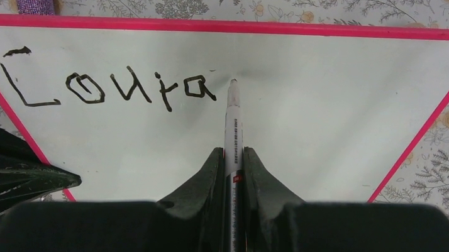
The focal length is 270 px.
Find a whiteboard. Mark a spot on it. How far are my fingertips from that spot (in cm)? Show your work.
Where the fingertips would meet: at (233, 154), depth ≈ 14.9 cm
Whiteboard: at (348, 87), depth ≈ 20.2 cm
Forward = object depth - fingertip depth = 20.2 - 14.9 = 5.3 cm
Right of the fingertips ≈ 8.5 cm
Down from the fingertips ≈ -4.3 cm
Straight-line distance = √(forward² + right² + down²) = √(5.3² + 8.5² + (-4.3)²) = 10.9 cm
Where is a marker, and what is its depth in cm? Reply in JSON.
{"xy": [233, 190], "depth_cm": 11.0}
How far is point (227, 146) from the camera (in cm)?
13.1
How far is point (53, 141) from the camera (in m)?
0.235
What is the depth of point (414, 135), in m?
0.242
